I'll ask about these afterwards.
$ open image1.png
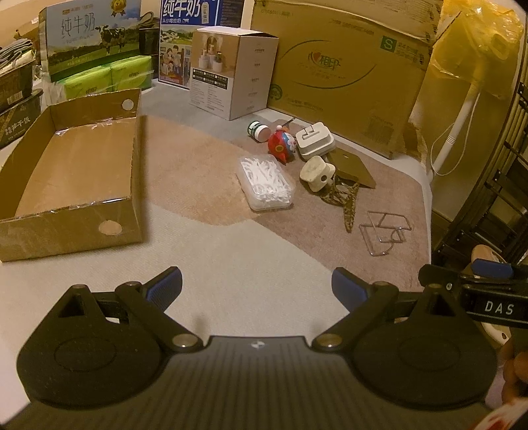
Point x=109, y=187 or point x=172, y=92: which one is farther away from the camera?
point x=172, y=92

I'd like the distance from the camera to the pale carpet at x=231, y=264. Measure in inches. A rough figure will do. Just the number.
10

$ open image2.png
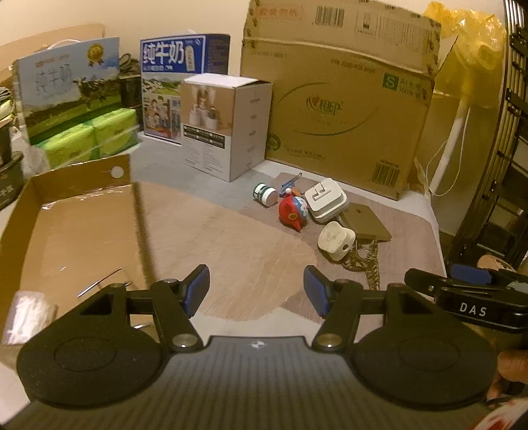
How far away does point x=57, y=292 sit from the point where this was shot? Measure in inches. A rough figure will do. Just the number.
9

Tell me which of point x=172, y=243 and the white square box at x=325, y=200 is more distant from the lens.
white square box at x=325, y=200

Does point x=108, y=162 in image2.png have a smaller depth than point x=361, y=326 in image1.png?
no

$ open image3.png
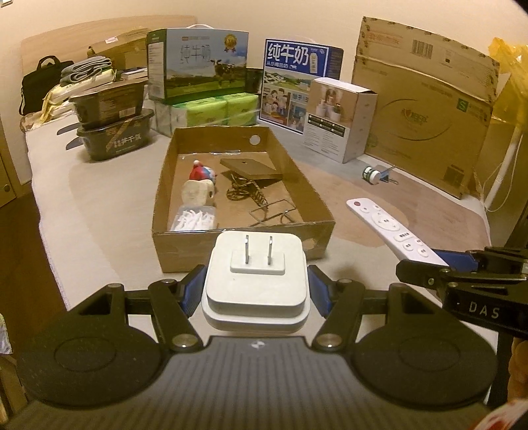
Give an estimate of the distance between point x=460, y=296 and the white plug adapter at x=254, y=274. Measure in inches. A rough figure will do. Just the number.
5

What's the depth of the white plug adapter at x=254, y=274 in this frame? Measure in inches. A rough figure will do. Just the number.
5

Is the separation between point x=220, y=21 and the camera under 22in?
no

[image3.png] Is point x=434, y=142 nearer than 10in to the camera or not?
no

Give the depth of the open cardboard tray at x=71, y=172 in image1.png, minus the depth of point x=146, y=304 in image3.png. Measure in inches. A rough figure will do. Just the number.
8

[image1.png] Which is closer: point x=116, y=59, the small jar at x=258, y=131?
small jar at x=258, y=131

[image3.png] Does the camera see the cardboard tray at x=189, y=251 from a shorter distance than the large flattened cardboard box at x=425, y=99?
yes

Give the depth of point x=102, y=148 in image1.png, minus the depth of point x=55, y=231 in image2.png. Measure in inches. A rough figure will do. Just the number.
2

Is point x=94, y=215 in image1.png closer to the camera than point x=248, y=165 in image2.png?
yes

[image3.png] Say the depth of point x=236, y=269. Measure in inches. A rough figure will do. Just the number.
5

